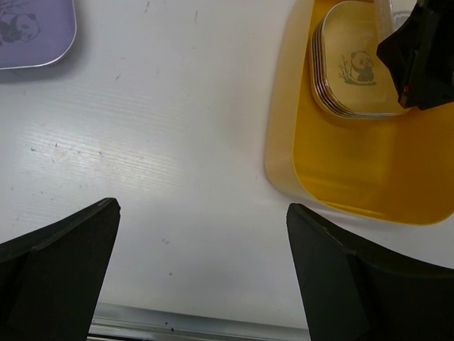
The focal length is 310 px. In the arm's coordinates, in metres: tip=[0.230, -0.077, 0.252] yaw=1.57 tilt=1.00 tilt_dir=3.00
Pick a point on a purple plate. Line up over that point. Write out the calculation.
Purple plate: at (17, 22)
Going straight down, the gripper lands at: (167, 206)
Error right in the image ≈ -0.183 m
Error up in the image ≈ 0.215 m
Image right, in the arm's axes = (cos(yaw), sin(yaw)) = (cos(1.57), sin(1.57)) = (0.001, 1.000)
Image up, in the arm's axes = (-sin(yaw), cos(yaw)) = (-1.000, 0.001)
Move = error right × image right + error up × image up = -0.183 × (0.001, 1.000) + 0.215 × (-1.000, 0.001) = (-0.215, -0.183) m
New position = tip + move = (0.230, -0.077) + (-0.215, -0.183) = (0.015, -0.260) m
Length of the move = √((-0.215)² + (-0.183)²) = 0.282 m
Lined up already (within 0.02 m)? 0.282 ≥ 0.02, so no
